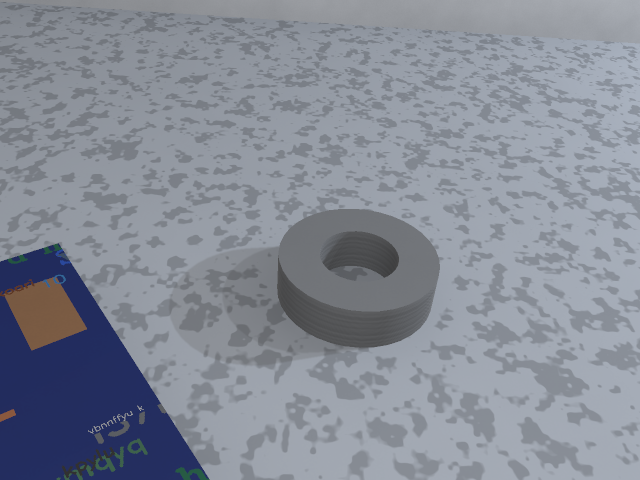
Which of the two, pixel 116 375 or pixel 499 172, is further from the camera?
pixel 499 172

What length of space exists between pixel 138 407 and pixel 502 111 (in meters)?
0.309

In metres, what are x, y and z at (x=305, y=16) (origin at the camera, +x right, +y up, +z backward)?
(-0.011, 0.177, -0.524)

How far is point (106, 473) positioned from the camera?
185 millimetres

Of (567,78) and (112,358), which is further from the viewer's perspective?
(567,78)

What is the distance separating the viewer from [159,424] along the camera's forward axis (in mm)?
199

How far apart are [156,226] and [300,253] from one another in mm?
78

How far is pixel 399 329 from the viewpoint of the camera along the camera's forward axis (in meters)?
0.251

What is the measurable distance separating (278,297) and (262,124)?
0.149 meters

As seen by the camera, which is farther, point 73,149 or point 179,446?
point 73,149

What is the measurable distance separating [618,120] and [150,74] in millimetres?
303

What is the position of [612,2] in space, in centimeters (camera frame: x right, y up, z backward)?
(22.9, 18.6, -51.8)

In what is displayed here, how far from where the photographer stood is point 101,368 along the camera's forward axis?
214 millimetres

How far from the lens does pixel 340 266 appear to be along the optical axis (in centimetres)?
28.9

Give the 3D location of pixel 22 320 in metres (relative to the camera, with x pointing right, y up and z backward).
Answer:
(-0.103, -0.028, -0.229)

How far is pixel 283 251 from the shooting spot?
0.264m

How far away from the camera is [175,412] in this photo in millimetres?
223

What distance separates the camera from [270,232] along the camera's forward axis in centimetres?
30.5

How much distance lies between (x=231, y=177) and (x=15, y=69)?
187 mm

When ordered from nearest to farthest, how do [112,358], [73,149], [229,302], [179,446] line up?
[179,446] → [112,358] → [229,302] → [73,149]

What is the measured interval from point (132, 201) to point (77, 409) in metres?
0.136

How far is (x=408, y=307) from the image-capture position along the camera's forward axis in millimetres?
246

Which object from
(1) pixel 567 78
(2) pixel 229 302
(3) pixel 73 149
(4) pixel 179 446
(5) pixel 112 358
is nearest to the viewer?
(4) pixel 179 446
